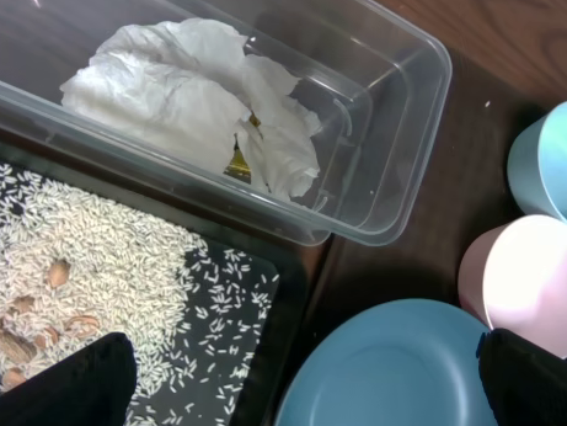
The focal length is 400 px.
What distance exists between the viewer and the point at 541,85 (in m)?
0.39

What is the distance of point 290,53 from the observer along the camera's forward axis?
31.3cm

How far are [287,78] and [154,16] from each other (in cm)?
10.9

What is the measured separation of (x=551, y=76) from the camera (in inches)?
15.51

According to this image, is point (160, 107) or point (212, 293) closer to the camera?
point (160, 107)

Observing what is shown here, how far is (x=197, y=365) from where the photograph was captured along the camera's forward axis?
28.1 cm

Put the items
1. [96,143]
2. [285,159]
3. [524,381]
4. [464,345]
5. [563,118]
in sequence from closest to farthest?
[524,381], [96,143], [285,159], [464,345], [563,118]

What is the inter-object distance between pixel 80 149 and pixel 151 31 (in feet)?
0.30

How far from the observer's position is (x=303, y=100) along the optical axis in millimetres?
312

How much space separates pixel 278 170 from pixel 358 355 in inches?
6.10

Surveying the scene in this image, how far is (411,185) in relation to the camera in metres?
0.23

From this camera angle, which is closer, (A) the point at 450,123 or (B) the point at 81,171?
(B) the point at 81,171

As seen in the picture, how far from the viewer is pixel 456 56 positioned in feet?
1.19

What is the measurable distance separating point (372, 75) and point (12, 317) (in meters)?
0.30

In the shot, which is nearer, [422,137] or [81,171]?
[422,137]

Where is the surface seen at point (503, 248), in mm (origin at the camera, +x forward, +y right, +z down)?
(345, 196, 31)

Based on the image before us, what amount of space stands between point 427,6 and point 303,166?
21.8 cm

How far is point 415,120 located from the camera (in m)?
0.25

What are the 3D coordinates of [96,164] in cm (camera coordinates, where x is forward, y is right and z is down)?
(27.3, -12.5, -3.3)

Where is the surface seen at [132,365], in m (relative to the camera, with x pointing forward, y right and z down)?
(0.099, -0.037, 0.037)

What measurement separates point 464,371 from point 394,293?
0.278 ft

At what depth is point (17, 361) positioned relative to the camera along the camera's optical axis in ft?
0.83

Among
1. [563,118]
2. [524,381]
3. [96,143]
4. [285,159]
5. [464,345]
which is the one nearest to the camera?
[524,381]
